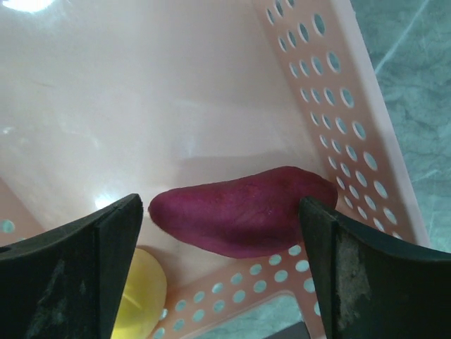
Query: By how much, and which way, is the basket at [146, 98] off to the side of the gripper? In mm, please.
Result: Close to 49 millimetres left.
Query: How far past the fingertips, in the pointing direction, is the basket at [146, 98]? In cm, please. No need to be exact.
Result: It's 6 centimetres.
